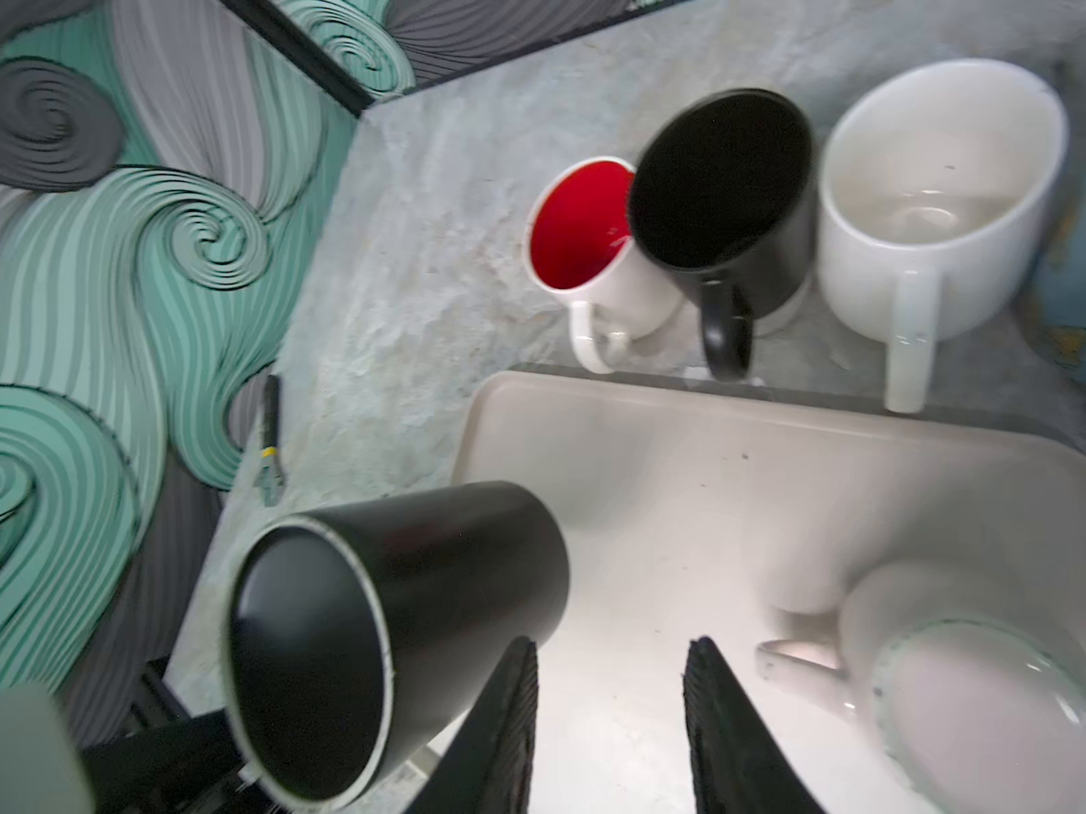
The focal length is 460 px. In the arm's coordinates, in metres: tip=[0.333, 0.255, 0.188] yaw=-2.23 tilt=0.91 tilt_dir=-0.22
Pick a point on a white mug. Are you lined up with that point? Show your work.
White mug: at (945, 154)
Spot straight below the gripper: (765, 603)
Gap right in the image ≈ 0.116 m
Gap up in the image ≈ 0.198 m
Image right, in the arm's axes = (cos(yaw), sin(yaw)) = (cos(-2.23), sin(-2.23)) = (-0.612, -0.790)
Image up, in the arm's axes = (-sin(yaw), cos(yaw)) = (0.790, -0.612)
Move = gap right * image right + gap up * image up = 0.116 * (-0.612, -0.790) + 0.198 * (0.790, -0.612) = (0.085, -0.213) m
New position = tip + move = (0.333, 0.255) + (0.085, -0.213) = (0.418, 0.042) m
Distance to move = sqrt(0.085^2 + (-0.213)^2) = 0.229 m
Lined up (within 0.02 m)? 0.229 >= 0.02, so no
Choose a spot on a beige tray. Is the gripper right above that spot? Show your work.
Beige tray: at (727, 507)
Spot straight below the gripper: (765, 603)
Gap right in the image ≈ -0.015 m
Gap up in the image ≈ 0.049 m
Image right, in the arm's axes = (cos(yaw), sin(yaw)) = (cos(-2.23), sin(-2.23)) = (-0.612, -0.790)
Image up, in the arm's axes = (-sin(yaw), cos(yaw)) = (0.790, -0.612)
Move = gap right * image right + gap up * image up = -0.015 * (-0.612, -0.790) + 0.049 * (0.790, -0.612) = (0.048, -0.018) m
New position = tip + move = (0.333, 0.255) + (0.048, -0.018) = (0.381, 0.237) m
Distance to move = sqrt(0.048^2 + (-0.018)^2) = 0.051 m
Lined up (within 0.02 m)? 0.051 >= 0.02, so no
